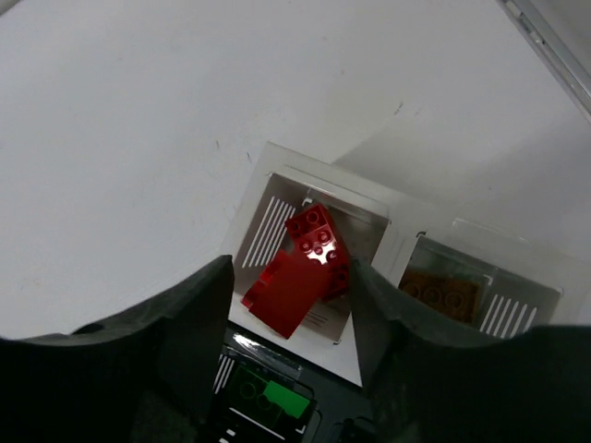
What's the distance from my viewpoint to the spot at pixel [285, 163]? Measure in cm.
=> I'd say 21.4 cm.
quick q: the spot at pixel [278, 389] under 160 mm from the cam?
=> No.
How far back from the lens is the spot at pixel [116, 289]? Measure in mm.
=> I'd say 373 mm.
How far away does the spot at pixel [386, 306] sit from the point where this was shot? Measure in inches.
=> 3.6 in from the camera.
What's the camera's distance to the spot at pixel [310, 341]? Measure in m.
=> 0.200 m from the camera.
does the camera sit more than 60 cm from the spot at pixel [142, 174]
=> No.
